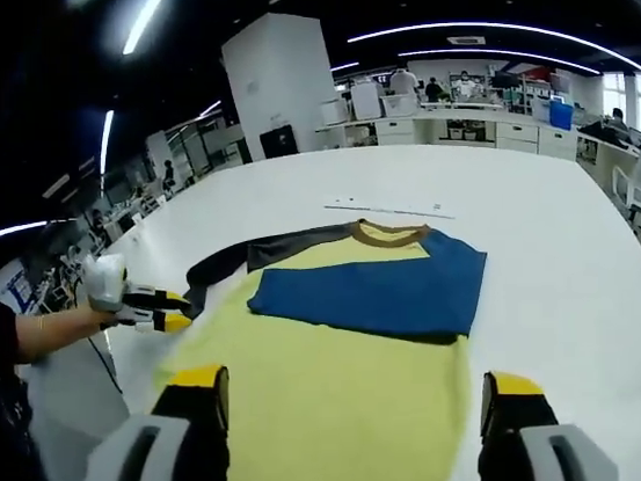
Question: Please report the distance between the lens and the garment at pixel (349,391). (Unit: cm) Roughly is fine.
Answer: 19 centimetres from the camera.

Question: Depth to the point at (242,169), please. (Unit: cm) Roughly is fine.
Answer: Roughly 147 centimetres from the viewpoint.

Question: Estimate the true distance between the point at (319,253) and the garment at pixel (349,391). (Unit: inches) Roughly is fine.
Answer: It's about 9 inches.

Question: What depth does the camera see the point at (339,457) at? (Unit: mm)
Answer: It's 141 millimetres away.

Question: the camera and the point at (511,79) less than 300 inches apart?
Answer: Yep

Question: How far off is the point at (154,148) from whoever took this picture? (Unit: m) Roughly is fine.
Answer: Approximately 4.81 metres.

